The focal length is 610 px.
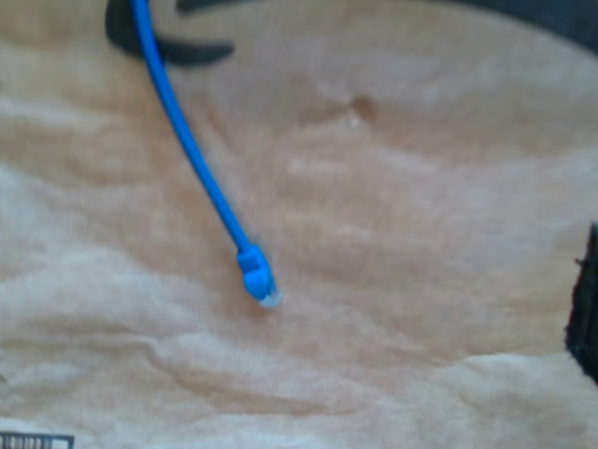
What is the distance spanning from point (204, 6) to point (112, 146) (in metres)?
0.080

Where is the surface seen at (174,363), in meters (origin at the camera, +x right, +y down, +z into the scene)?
(-0.066, 0.074, 0.323)

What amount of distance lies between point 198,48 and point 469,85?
0.398ft

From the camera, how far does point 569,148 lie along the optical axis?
29.1 cm

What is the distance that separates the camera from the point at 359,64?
269 millimetres

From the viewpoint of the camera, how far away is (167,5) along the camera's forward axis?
10.01 inches

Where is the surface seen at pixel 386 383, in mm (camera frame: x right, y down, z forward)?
(49, 89, 341)

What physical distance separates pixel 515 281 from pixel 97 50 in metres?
0.242

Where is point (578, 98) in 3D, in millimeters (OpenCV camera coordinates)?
(127, -57, 277)

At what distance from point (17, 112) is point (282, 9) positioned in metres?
0.129

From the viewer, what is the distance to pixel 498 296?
1.114ft

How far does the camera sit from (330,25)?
0.851 feet

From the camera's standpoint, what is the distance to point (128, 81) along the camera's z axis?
27.1 centimetres

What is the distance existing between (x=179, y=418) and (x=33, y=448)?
0.074 metres

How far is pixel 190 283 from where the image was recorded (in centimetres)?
32.4

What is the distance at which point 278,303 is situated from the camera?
13.04 inches

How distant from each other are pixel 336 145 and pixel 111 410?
18.2cm

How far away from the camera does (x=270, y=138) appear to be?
0.947ft
